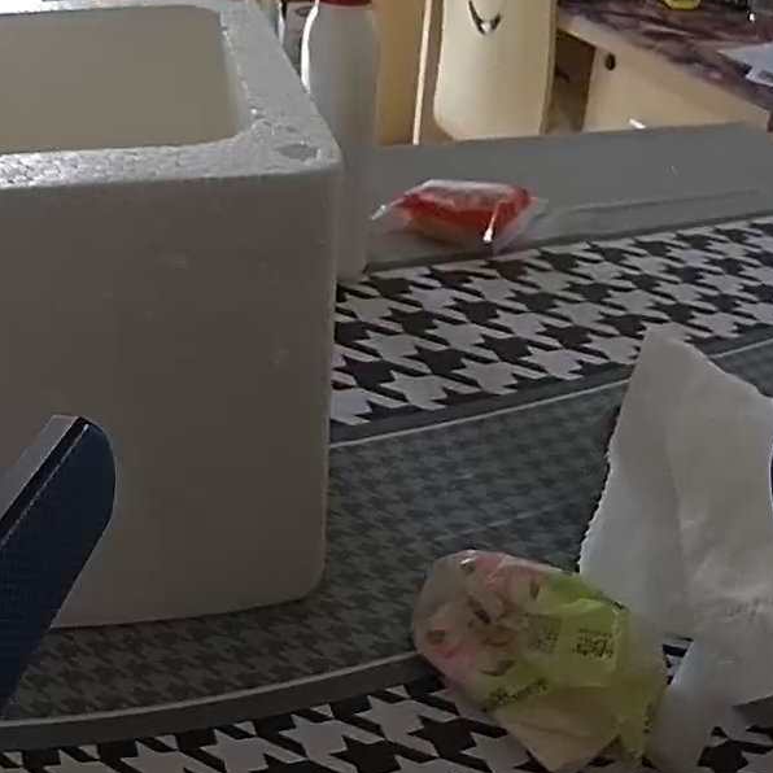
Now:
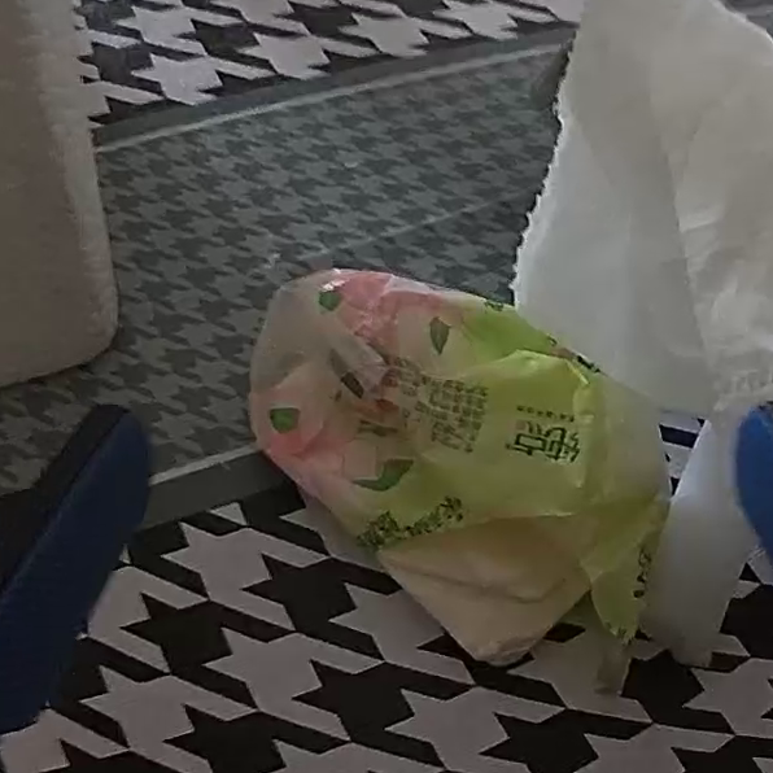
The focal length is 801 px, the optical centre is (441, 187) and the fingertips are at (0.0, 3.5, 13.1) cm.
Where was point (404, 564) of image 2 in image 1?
[508, 718]
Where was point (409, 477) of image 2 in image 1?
[514, 668]
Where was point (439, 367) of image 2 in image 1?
[534, 607]
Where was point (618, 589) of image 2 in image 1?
[635, 729]
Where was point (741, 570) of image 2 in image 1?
[712, 729]
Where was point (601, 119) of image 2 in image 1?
[634, 461]
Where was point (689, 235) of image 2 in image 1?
[685, 531]
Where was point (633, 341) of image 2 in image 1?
[648, 593]
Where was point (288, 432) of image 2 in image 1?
[438, 644]
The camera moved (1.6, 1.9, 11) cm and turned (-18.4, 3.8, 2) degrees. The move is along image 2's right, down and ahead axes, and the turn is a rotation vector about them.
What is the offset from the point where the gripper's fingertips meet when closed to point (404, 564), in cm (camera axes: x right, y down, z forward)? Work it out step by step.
Match in image 1: (508, 718)
Lens distortion: too large to triangulate
Depth by eye ≈ 12.8 cm
Right of the camera ≈ -0.6 cm
Down from the camera ≈ 6.5 cm
From the fingertips = (right, down, depth) - fingertips = (-0.6, 6.5, 12.8) - (0.0, 3.5, 13.1) = (-0.6, 3.0, -0.3) cm
Between the fingers? no
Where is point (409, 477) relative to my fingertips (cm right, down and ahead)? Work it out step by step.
Match in image 1: (514, 668)
Lens distortion: too large to triangulate
Depth by eye ≈ 13.0 cm
Right of the camera ≈ -0.5 cm
Down from the camera ≈ 4.9 cm
From the fingertips = (right, down, depth) - fingertips = (-0.5, 4.9, 13.0) - (0.0, 3.5, 13.1) = (-0.5, 1.4, -0.1) cm
Between the fingers? maybe
